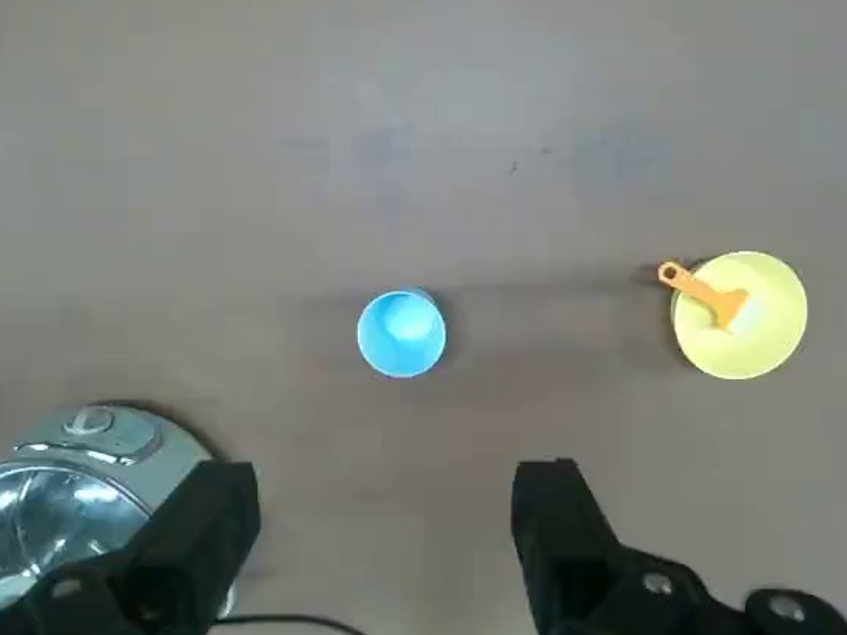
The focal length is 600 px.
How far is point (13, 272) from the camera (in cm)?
61.1
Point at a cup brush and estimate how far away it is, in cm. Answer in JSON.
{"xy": [699, 292], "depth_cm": 54.6}
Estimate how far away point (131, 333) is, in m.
0.616
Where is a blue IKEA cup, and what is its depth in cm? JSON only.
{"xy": [398, 332], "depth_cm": 59.3}
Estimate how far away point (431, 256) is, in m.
0.587
